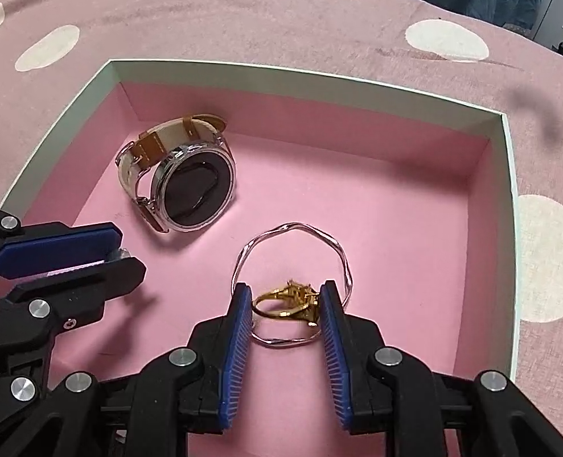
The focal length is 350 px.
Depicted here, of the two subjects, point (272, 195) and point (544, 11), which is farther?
point (544, 11)

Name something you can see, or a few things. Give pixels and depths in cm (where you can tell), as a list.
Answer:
- ornate gold ring (288, 301)
- pink-lined box (508, 183): 10.4 cm

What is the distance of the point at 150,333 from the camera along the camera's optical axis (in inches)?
5.41

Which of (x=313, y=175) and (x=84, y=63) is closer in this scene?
(x=313, y=175)

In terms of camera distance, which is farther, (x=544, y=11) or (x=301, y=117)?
(x=544, y=11)

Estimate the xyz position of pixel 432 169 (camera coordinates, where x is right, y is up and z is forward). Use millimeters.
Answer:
(74, 28, 158)

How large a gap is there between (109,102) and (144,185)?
5.2 centimetres

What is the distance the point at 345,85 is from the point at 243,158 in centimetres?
6.5

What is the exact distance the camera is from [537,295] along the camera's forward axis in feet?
0.414

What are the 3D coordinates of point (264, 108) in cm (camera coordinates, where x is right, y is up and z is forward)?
(-0.8, 5.7, 16.0)

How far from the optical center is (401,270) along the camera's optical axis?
14.2 centimetres

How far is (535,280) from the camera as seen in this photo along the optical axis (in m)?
0.130

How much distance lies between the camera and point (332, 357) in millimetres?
91

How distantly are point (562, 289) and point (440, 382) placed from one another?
107 mm

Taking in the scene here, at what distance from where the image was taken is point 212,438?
11.5cm

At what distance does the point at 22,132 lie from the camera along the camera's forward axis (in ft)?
0.625

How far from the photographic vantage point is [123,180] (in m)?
0.157

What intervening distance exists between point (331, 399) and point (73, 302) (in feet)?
0.319
